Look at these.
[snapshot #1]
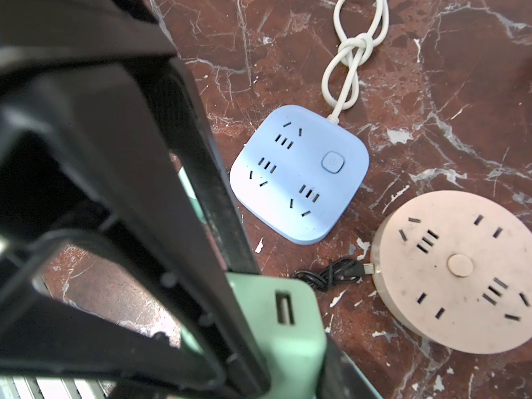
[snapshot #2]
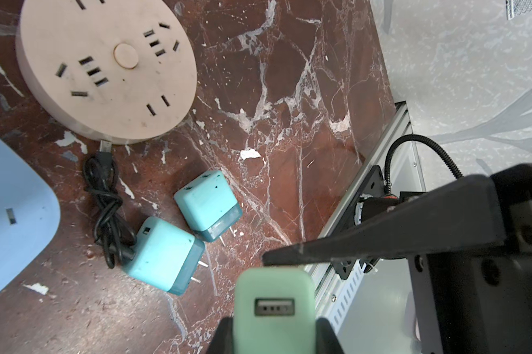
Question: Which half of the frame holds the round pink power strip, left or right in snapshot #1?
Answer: right

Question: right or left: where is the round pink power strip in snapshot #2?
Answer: left

